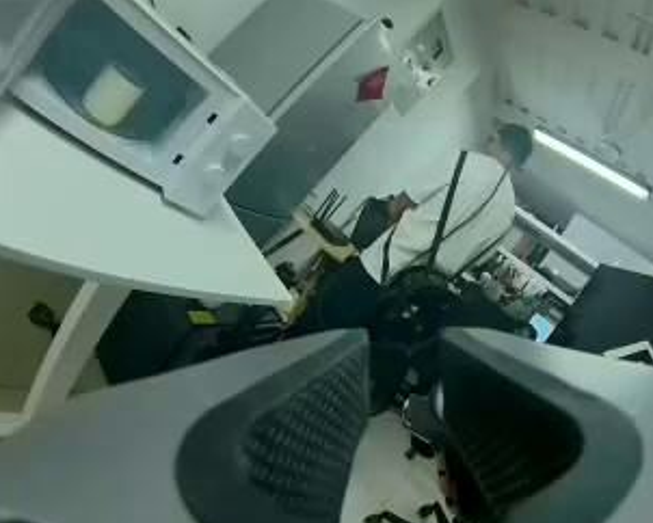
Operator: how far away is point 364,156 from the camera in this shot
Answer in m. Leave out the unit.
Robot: 2.219
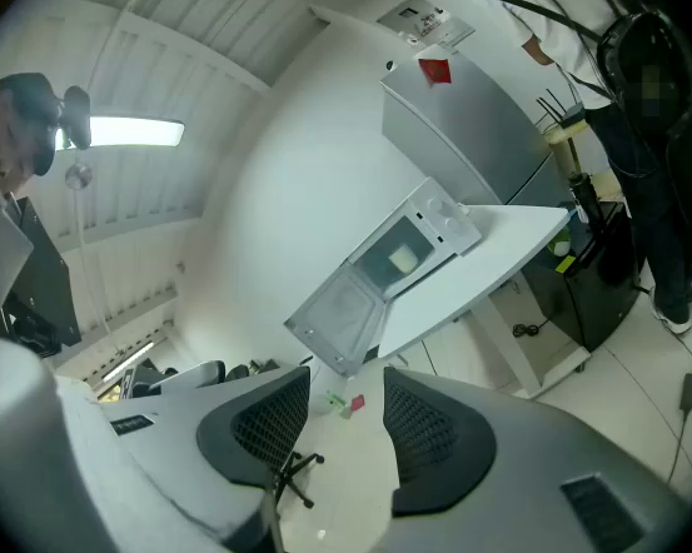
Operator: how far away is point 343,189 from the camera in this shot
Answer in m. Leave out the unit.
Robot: 1.533
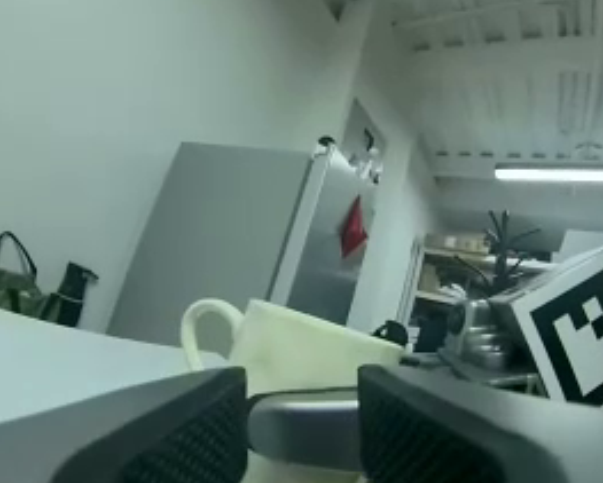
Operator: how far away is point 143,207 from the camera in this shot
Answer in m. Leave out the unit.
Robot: 1.143
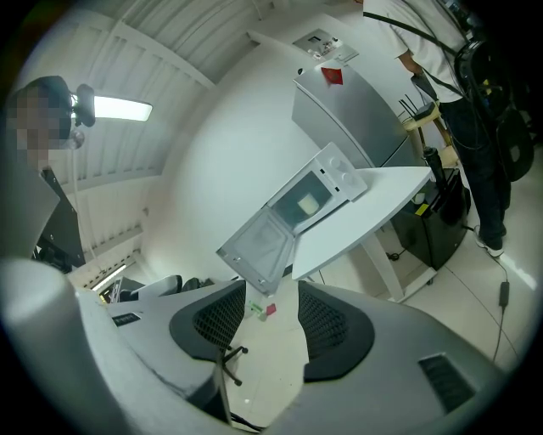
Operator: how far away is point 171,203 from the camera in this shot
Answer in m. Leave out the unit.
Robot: 1.953
